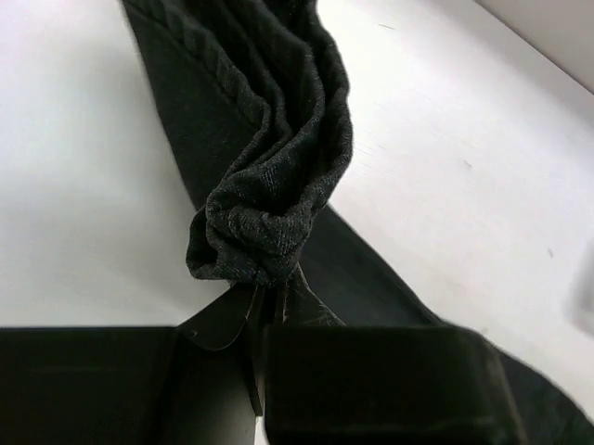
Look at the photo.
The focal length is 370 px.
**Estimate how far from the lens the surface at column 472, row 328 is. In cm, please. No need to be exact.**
Roughly 51 centimetres from the viewpoint.

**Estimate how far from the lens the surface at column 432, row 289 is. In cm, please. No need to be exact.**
Roughly 48 centimetres from the viewpoint.

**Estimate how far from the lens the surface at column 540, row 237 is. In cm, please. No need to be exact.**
Roughly 52 centimetres from the viewpoint.

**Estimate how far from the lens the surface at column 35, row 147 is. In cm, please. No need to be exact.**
Roughly 32 centimetres from the viewpoint.

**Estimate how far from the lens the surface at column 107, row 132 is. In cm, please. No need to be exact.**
Roughly 34 centimetres from the viewpoint.

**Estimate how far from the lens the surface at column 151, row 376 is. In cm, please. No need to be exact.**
Roughly 3 centimetres from the viewpoint.

